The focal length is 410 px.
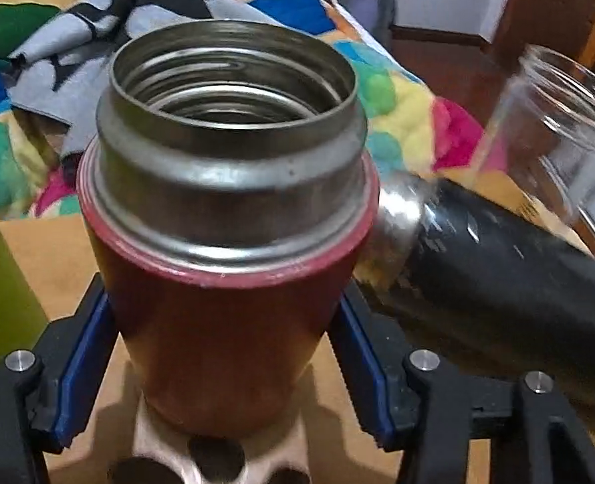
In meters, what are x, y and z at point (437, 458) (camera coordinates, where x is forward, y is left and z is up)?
(0.059, -0.025, -0.037)

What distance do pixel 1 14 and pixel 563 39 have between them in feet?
7.559

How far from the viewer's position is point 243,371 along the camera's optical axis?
91 mm

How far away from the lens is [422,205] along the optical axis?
0.157 meters

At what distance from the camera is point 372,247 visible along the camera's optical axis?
16.2 cm

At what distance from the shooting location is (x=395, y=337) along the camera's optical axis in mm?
94

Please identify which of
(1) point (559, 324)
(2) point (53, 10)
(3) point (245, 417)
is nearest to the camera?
(3) point (245, 417)

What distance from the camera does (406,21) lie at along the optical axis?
1.878 m

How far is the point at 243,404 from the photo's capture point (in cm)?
11.0

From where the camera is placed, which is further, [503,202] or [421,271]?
[503,202]

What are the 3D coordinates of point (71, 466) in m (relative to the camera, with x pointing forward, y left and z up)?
(0.118, 0.077, -0.087)

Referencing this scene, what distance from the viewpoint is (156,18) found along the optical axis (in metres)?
0.349

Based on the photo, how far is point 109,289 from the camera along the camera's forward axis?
79mm

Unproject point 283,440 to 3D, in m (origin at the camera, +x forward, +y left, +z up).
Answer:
(0.146, 0.002, -0.077)

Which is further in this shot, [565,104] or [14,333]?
[565,104]

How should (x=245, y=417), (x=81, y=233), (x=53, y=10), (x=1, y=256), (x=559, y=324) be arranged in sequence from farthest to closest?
(x=53, y=10)
(x=81, y=233)
(x=559, y=324)
(x=245, y=417)
(x=1, y=256)

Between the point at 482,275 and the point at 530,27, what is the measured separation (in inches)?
92.80

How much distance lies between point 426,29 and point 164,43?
2310 mm

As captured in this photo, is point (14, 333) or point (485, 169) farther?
point (485, 169)

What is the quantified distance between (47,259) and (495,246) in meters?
0.199

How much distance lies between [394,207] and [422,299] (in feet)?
0.127

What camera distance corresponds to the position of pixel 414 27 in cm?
192.4

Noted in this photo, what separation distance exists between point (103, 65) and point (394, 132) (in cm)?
32.9
